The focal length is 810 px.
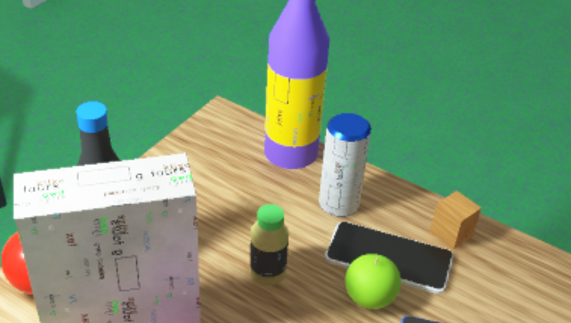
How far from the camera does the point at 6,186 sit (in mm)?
2100

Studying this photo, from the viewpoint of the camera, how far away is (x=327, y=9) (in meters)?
2.855

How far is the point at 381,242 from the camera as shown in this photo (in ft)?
3.303

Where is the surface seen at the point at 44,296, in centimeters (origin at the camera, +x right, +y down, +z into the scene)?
(-24.0, 13.5, 79.1)

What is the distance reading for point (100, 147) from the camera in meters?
0.832

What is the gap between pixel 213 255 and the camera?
98.5 centimetres

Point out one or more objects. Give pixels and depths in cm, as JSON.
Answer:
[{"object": "block", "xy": [455, 219], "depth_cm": 98.9}]

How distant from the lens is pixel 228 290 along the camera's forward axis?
0.945 m

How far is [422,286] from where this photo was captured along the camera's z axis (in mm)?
958

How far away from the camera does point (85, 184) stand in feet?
2.472
